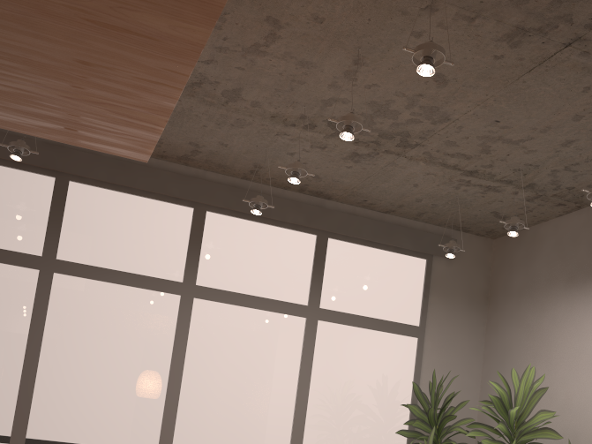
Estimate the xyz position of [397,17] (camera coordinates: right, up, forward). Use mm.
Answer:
(471, 930, 3745)

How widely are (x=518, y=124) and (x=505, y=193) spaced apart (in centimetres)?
124

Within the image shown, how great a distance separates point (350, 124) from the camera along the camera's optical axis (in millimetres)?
3926

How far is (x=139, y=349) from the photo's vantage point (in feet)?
18.9

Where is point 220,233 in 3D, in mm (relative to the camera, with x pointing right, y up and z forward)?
(-590, -94, 6162)

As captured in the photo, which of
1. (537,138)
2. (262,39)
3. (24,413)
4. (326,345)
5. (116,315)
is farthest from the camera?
(326,345)

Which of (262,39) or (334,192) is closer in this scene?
(262,39)

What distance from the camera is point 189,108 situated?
5.11 metres

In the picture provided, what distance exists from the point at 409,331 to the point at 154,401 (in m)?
2.20

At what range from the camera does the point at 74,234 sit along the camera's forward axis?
19.1ft

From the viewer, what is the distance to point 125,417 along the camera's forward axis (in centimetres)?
562

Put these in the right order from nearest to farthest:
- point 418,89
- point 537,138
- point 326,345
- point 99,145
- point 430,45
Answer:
point 430,45 < point 99,145 < point 418,89 < point 537,138 < point 326,345

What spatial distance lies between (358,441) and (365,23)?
3561 mm

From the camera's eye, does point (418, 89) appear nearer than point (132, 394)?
Yes

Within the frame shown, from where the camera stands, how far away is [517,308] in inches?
251

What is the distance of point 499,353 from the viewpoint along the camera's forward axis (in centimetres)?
646

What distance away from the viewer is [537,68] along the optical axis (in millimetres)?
3990

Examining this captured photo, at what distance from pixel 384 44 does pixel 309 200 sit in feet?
8.51

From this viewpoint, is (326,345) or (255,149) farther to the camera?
(326,345)

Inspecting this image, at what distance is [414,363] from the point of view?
21.2 feet

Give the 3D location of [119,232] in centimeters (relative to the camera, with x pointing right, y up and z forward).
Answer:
(-131, -9, 592)

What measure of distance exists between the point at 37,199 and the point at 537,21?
147 inches

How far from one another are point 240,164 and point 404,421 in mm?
2476
